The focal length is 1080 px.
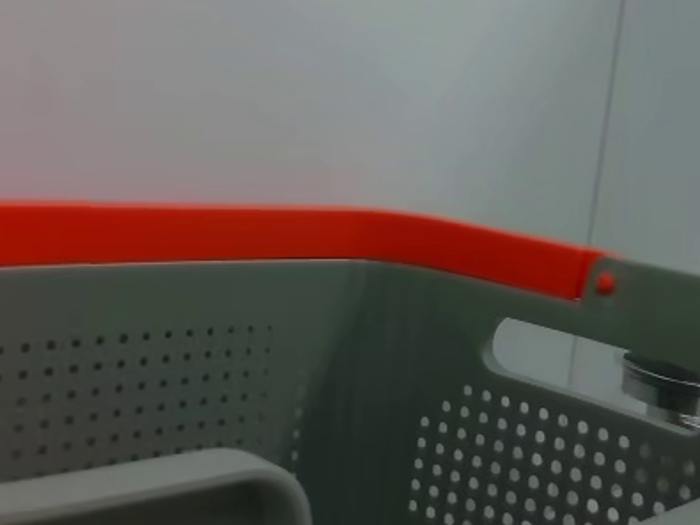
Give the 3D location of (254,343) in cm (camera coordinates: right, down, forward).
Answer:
(-4.2, 3.6, 48.5)

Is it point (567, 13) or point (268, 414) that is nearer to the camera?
point (268, 414)

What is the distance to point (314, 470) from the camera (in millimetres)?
516

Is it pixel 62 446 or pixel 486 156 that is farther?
pixel 486 156

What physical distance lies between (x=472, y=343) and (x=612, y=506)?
0.095 metres

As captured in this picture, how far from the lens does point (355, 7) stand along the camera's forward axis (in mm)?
513

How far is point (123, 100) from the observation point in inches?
17.50

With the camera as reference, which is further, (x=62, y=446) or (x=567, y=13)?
(x=567, y=13)

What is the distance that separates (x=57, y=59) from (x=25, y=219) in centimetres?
6.5

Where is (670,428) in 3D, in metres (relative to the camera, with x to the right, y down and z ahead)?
(0.128, 0.066, 0.431)

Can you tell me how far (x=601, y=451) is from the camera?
1.481 ft

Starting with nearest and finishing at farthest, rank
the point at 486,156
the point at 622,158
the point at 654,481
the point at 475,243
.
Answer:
the point at 654,481 < the point at 475,243 < the point at 486,156 < the point at 622,158

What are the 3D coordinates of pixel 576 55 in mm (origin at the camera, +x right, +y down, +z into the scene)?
(135, -123, 630)

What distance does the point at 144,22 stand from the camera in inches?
17.44

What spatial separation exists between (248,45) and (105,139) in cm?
7.9

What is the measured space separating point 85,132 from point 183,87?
1.87 inches

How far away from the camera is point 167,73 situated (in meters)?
0.455

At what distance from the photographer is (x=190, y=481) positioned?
152 mm

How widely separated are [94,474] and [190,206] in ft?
1.014

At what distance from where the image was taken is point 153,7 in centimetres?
44.5

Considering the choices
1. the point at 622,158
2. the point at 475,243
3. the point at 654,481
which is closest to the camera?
the point at 654,481

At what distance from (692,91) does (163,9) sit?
414 millimetres

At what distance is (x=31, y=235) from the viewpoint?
0.408 m
